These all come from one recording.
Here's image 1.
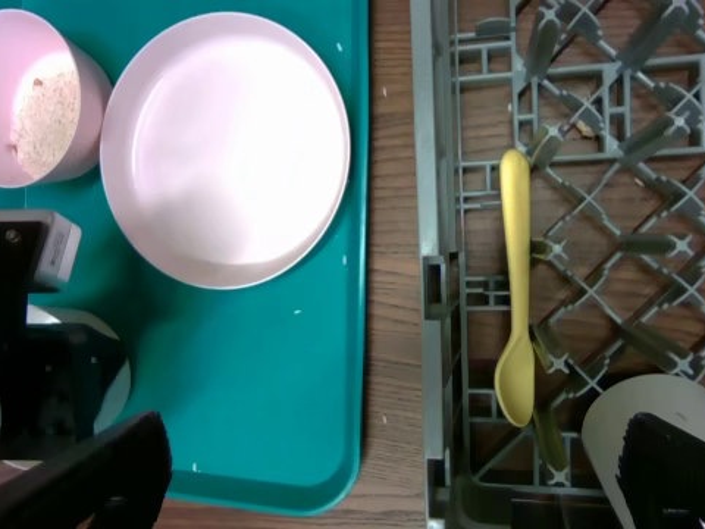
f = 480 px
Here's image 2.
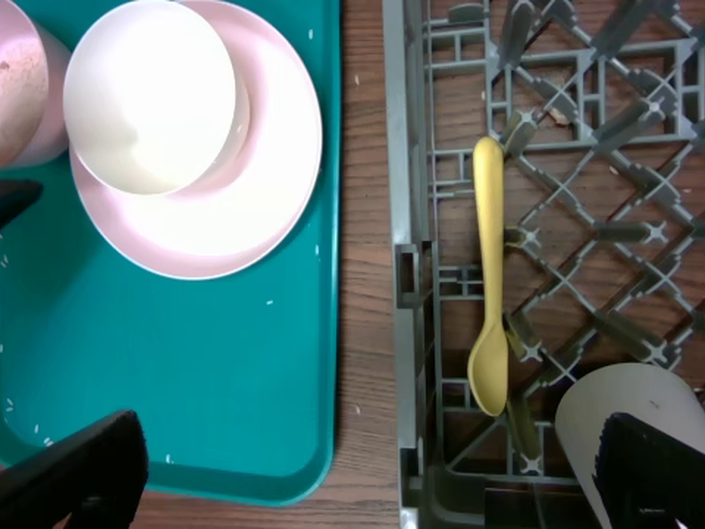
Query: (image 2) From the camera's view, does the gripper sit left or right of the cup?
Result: Left
